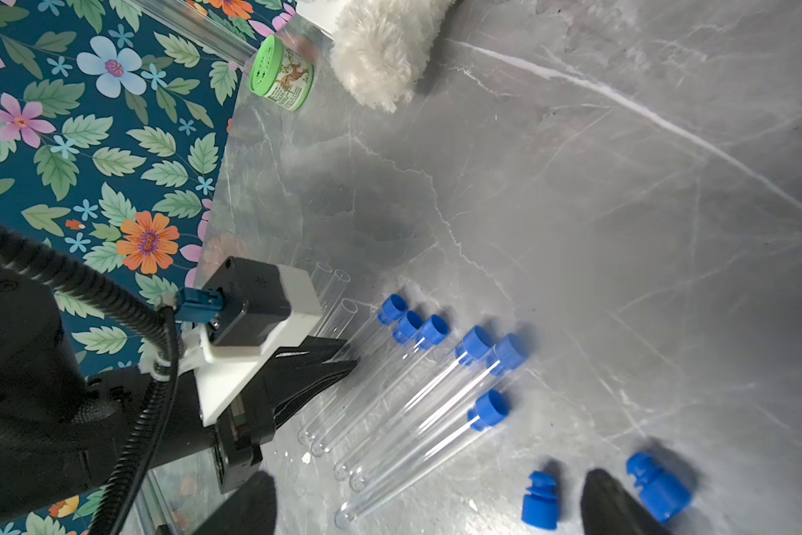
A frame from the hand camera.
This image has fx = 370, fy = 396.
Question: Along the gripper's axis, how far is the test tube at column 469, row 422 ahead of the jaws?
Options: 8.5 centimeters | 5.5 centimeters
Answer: 8.5 centimeters

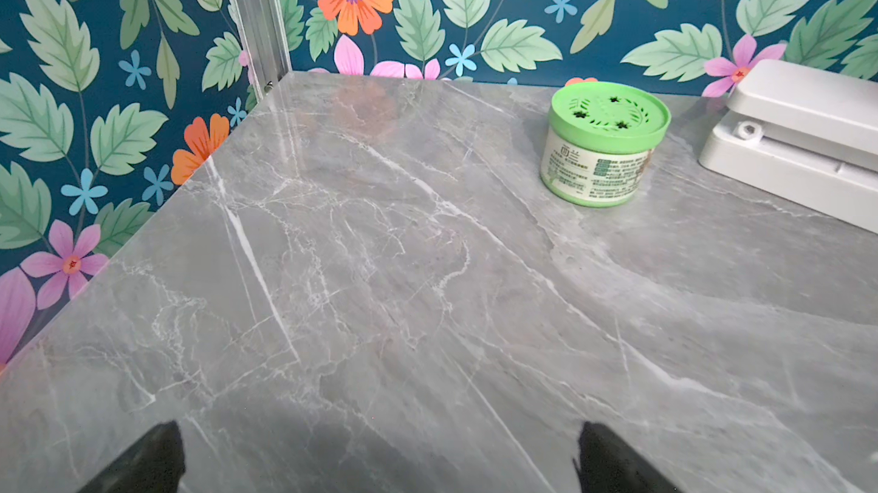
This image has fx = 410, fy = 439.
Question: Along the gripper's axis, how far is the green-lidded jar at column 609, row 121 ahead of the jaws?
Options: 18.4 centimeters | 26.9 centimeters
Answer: 18.4 centimeters

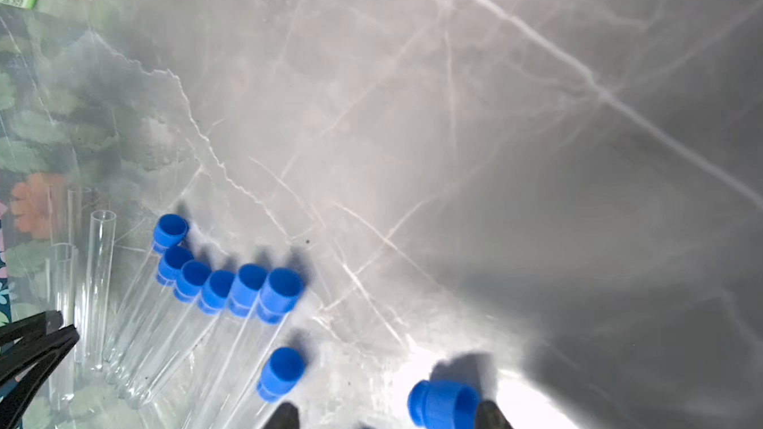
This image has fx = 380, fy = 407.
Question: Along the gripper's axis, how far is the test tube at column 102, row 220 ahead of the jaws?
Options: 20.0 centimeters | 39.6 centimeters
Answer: 20.0 centimeters

